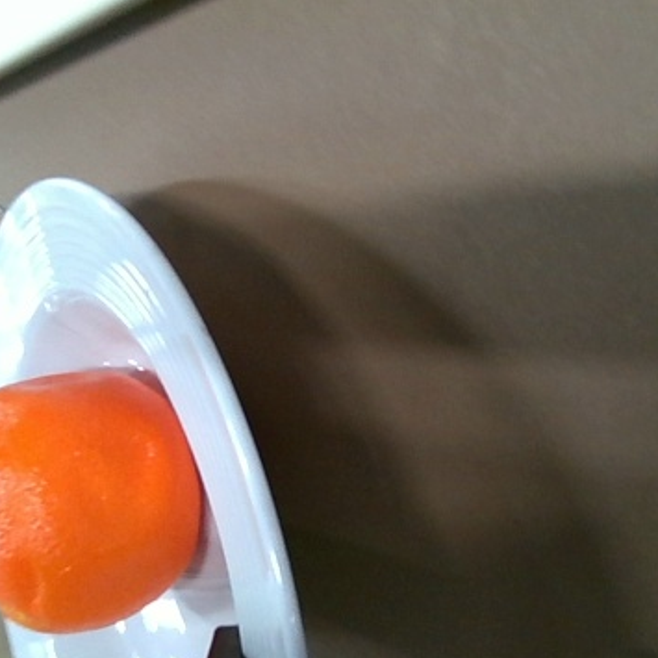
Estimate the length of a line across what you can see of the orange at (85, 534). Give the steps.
Actual size ≈ 6.1 cm
Opposite edges: (59, 376), (100, 624)
Apparent size = sqrt((100 - 59)^2 + (624 - 376)^2) = 251 px
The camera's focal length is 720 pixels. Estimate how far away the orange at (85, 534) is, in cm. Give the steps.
Distance from the camera = focal length * actual size / apparent size = 720 * 6.1 / 251 = 17.5 cm
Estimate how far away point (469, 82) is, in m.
0.126
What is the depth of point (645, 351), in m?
0.119
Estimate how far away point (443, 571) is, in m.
0.165
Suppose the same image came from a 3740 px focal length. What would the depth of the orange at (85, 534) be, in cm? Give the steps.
Distance from the camera = focal length * actual size / apparent size = 3740 * 6.1 / 251 = 90.9 cm
